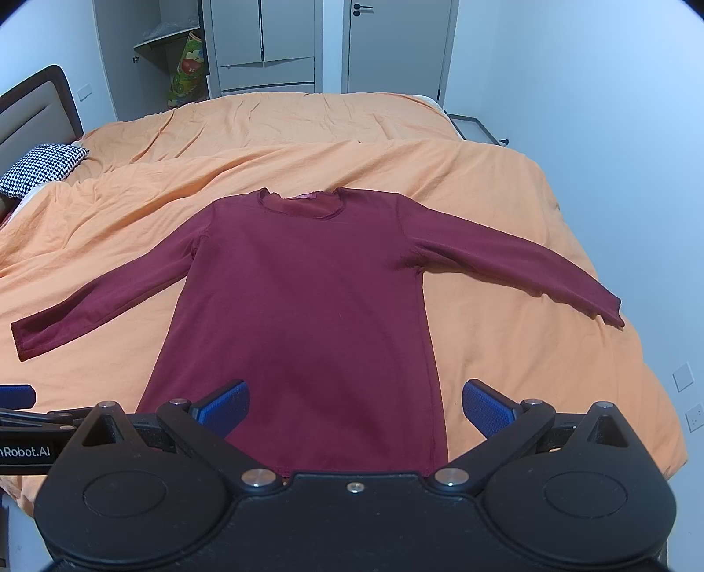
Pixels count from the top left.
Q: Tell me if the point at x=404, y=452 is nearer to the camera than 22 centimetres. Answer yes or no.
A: No.
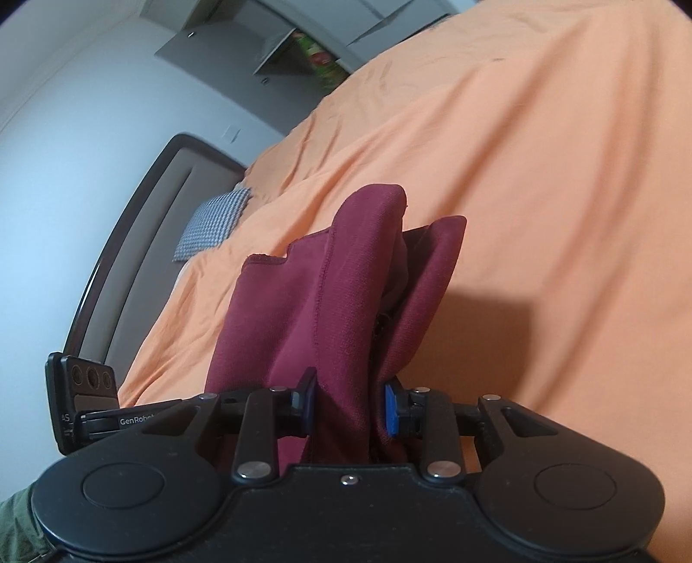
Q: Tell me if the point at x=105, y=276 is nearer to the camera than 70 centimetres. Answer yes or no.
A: No.
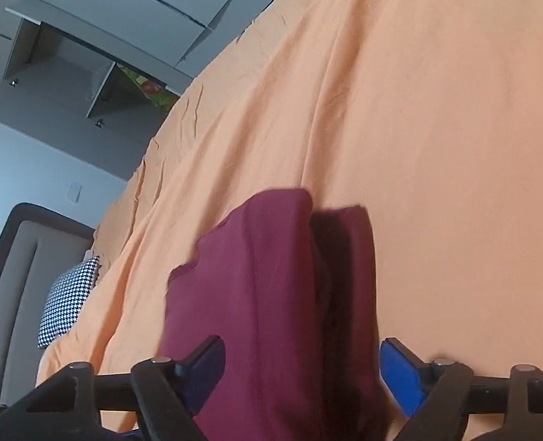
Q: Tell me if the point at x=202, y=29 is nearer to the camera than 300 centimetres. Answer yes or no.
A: Yes.
